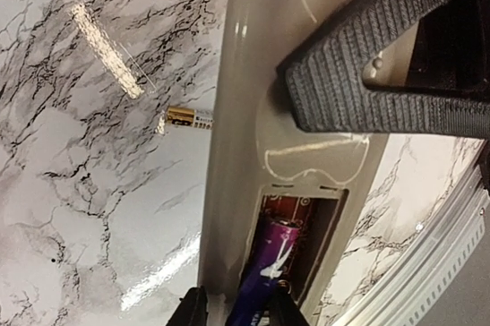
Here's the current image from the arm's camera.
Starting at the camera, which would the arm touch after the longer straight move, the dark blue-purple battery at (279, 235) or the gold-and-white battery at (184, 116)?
The gold-and-white battery
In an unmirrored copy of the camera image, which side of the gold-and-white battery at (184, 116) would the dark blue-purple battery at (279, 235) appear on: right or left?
Right
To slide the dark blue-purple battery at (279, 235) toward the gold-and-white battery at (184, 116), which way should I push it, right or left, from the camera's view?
Left
